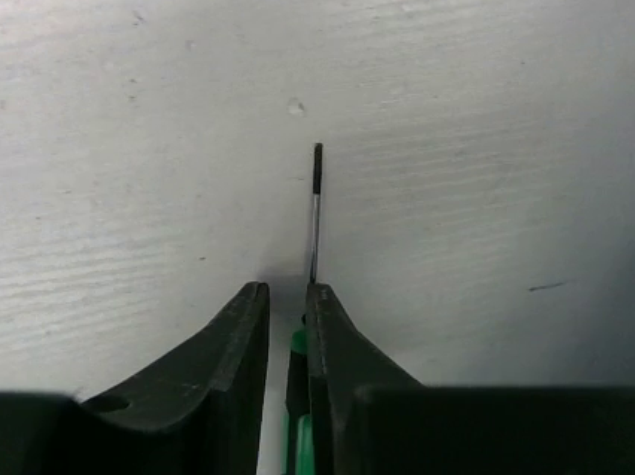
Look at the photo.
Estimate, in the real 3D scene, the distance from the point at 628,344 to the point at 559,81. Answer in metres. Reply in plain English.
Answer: The distance separating the point at 628,344 and the point at 559,81 is roughly 0.076 m.
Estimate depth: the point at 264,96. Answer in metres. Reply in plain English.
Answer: The point at 264,96 is at a depth of 0.132 m.
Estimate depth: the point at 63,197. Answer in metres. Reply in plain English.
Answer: Seen from the camera, the point at 63,197 lies at a depth of 0.136 m.
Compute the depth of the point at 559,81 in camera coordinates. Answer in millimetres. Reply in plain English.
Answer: Seen from the camera, the point at 559,81 lies at a depth of 135 mm.
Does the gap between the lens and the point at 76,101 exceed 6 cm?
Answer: Yes.
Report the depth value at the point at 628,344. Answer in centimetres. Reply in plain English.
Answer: The point at 628,344 sits 16.1 cm from the camera.
